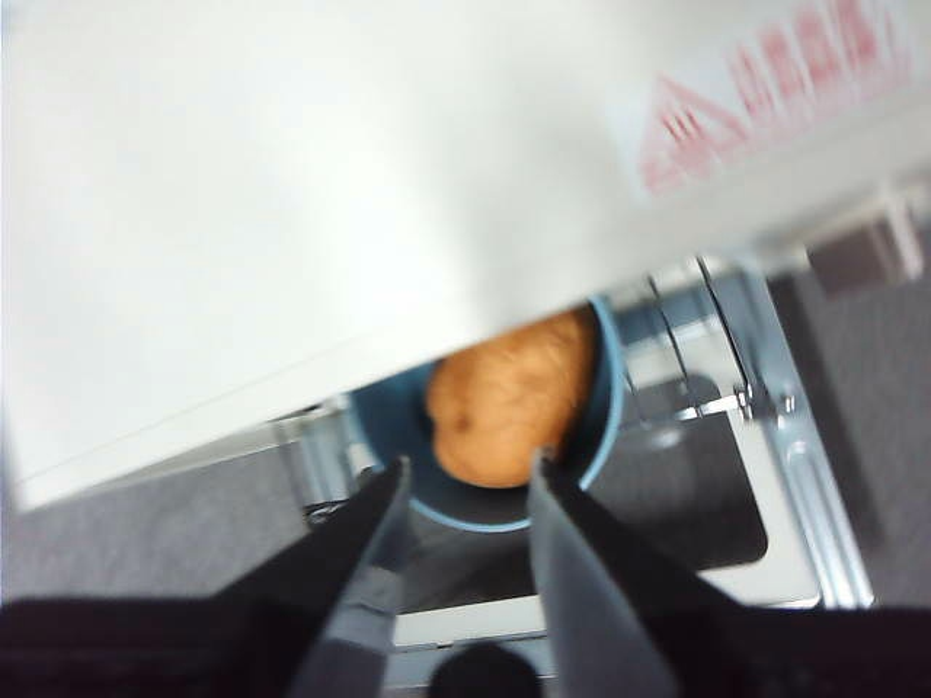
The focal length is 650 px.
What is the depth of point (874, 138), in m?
0.13
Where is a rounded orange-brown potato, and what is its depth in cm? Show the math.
Position in the image: (505, 396)
Edge pixels: (434, 438), (590, 381)
Size in pixels = √((590 - 434)² + (438 - 381)²) = 166 px
Actual size ≈ 6.7 cm
Distance from the camera = focal length × actual size / size in pixels = 650 × 6.7 / 166 = 26.2 cm
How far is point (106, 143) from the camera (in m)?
0.24
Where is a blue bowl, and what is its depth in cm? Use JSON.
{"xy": [389, 407], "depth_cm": 28.0}
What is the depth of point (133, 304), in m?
0.24
